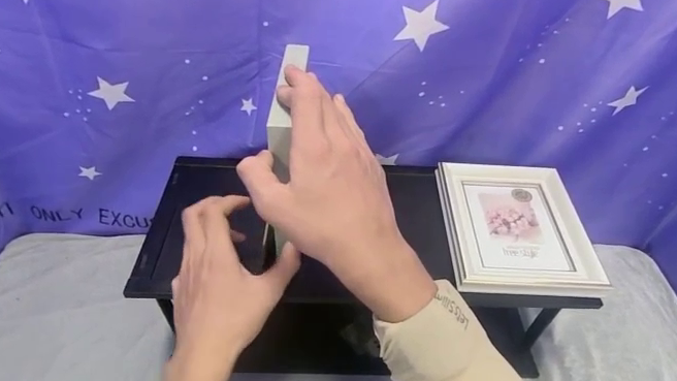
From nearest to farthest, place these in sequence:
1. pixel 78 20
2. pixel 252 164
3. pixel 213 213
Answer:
pixel 252 164
pixel 213 213
pixel 78 20

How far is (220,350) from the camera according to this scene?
37.5cm

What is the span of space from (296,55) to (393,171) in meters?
0.252

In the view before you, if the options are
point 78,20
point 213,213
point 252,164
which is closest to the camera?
point 252,164

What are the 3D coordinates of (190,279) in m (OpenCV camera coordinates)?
(-0.126, 0.084, 0.405)

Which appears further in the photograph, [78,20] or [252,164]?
[78,20]

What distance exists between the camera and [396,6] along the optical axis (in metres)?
0.481

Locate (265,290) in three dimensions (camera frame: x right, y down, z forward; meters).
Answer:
(-0.061, 0.093, 0.399)

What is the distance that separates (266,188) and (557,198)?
0.383 meters

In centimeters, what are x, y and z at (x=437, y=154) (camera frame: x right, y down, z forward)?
(13.1, -5.2, 63.9)

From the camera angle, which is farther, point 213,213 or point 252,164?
point 213,213

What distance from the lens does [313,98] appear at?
1.129 ft

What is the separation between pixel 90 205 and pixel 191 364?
0.423 m

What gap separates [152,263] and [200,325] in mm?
128

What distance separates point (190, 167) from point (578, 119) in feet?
1.547

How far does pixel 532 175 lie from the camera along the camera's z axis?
59.2cm

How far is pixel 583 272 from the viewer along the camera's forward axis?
0.477m

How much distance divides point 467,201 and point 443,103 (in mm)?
128

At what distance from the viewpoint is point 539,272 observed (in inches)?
18.79

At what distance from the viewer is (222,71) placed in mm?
561

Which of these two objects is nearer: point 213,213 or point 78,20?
point 213,213

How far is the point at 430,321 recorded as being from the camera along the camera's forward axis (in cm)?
32.1

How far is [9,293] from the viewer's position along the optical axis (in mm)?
646
